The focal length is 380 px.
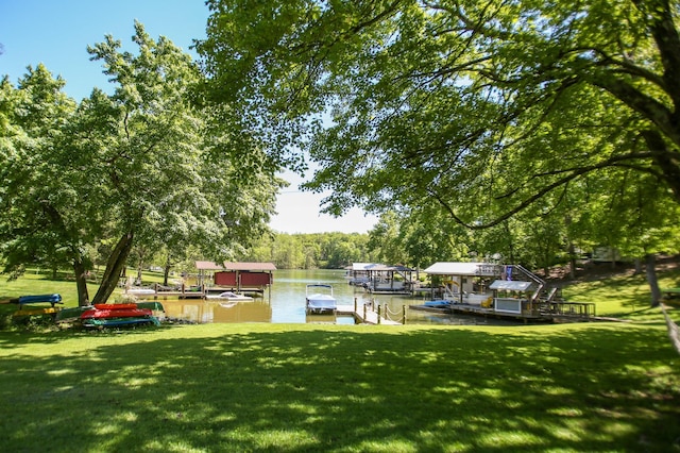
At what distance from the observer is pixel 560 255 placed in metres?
36.2

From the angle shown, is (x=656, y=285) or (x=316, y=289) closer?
(x=656, y=285)

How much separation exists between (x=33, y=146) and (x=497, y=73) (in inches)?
550

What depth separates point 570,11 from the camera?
6.10 metres

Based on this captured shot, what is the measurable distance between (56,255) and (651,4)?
55.7 feet

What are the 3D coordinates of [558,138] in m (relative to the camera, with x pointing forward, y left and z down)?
(9.72, -5.51, -2.21)

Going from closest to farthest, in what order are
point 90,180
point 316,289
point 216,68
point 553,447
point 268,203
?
point 553,447 → point 216,68 → point 90,180 → point 268,203 → point 316,289

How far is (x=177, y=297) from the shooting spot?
134 feet

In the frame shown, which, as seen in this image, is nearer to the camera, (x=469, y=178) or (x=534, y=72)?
(x=534, y=72)

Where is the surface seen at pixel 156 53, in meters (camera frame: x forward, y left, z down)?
(15.19, 7.23, -6.81)

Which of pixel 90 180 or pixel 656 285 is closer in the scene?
pixel 90 180

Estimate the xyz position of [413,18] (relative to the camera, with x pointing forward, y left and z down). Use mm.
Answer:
(8477, -1626, -4575)

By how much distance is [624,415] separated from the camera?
4715 millimetres

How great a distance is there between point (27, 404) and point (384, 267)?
50970 mm

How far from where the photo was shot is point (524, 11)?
721 cm

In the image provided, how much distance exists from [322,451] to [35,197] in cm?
1396

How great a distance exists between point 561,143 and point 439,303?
25892 millimetres

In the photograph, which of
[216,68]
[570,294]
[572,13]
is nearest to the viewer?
[572,13]

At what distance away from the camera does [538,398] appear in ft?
17.3

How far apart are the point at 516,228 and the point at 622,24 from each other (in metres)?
35.0

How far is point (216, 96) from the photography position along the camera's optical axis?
731 centimetres

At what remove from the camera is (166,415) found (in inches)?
181

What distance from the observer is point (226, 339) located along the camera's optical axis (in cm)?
1041
